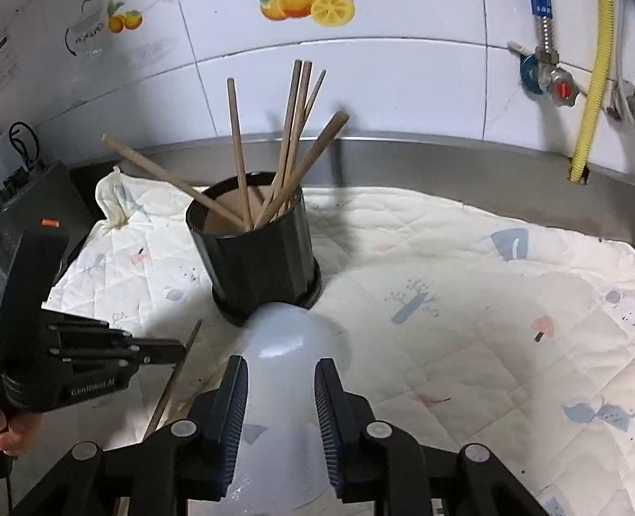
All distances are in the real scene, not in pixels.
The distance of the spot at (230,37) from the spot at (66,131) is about 0.390 m.
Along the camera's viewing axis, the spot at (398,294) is 0.316 m out.
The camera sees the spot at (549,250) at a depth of 0.303 m.
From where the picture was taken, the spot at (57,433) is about 0.216 m away.
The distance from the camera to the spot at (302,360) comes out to 0.274 m.
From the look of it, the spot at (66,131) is 0.445 m from the camera.
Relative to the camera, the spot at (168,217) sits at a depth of 0.464 m.
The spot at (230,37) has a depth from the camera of 0.307 m.
